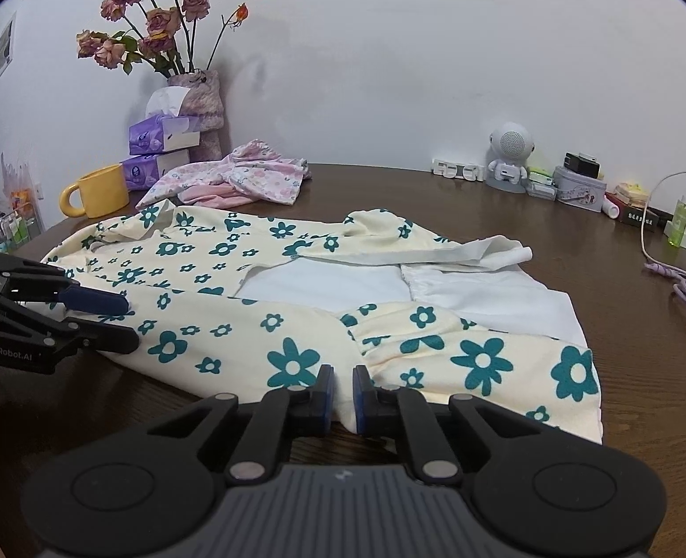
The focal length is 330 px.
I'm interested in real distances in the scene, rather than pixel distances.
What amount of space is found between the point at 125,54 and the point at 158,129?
25.8 centimetres

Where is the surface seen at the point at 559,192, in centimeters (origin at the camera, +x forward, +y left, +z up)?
(52.0, -41.2, 17.1)

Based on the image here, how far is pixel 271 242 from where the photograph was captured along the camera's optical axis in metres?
0.32

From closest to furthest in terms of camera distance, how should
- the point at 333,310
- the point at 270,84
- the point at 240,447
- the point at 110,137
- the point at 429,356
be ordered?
the point at 240,447 < the point at 429,356 < the point at 333,310 < the point at 270,84 < the point at 110,137

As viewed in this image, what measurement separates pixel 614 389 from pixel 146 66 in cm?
115.8

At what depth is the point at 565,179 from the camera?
1.661ft

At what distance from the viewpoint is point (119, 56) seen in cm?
46.2

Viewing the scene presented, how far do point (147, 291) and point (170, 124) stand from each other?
45.2 cm

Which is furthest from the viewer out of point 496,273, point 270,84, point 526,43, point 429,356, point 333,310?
point 270,84

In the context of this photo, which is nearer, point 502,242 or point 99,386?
point 99,386

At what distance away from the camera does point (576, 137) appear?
1.688 feet

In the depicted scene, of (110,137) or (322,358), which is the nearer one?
(322,358)

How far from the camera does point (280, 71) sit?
2.067 feet

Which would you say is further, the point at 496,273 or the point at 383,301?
the point at 496,273

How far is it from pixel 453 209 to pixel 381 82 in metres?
0.35

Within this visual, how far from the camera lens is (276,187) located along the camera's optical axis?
45.5 cm

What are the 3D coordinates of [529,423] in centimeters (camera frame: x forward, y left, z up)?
(6.6, -4.6, -3.5)

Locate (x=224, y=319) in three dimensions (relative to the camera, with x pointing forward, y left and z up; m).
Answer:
(0.207, 0.078, -0.026)

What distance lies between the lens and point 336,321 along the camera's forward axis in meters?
0.20

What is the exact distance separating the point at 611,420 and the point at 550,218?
38.4 cm

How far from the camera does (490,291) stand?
0.23 m

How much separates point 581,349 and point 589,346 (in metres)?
0.08

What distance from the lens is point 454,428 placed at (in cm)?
7.9
